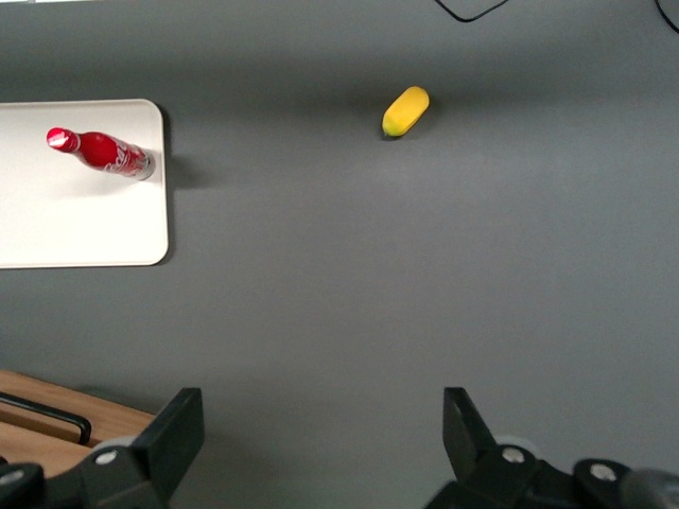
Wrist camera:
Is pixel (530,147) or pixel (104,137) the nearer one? Pixel (104,137)
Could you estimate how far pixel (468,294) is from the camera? Around 0.669 m
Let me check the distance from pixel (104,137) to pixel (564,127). Around 0.686 m
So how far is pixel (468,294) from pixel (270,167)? Around 0.384 m
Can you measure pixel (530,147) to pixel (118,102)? Around 0.672 m
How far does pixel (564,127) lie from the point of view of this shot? Around 0.654 m
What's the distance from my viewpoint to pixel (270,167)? Around 0.663 m
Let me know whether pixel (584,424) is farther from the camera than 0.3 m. Yes
